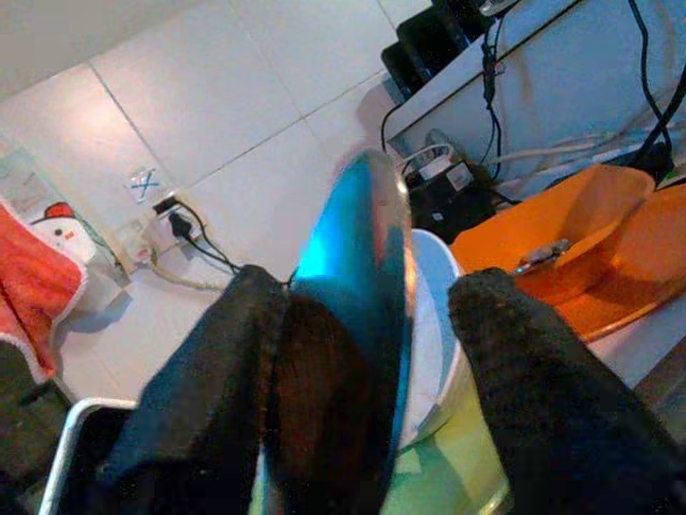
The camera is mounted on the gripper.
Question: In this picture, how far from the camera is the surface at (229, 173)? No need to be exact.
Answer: Around 79 centimetres

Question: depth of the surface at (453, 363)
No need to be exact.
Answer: Around 24 centimetres

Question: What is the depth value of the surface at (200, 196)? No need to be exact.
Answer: Around 77 centimetres

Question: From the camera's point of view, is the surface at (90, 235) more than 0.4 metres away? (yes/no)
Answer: Yes

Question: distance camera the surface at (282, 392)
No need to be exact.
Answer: Around 9 centimetres

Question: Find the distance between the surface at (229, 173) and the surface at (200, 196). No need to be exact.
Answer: Around 7 centimetres

